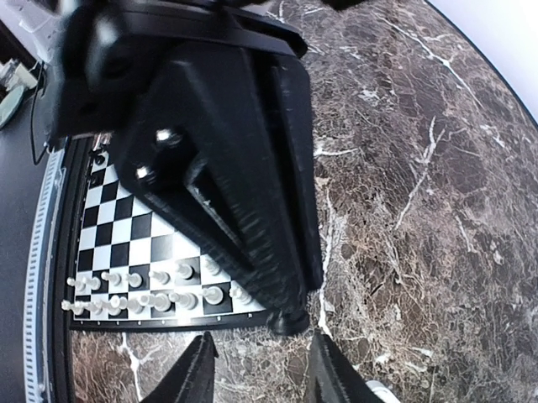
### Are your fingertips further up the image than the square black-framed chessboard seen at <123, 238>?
No.

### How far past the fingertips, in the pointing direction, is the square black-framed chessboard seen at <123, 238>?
Approximately 21.3cm.

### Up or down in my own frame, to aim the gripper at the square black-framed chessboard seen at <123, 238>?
Down.

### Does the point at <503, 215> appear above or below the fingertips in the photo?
Above.

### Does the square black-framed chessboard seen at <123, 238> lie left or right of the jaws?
Left.

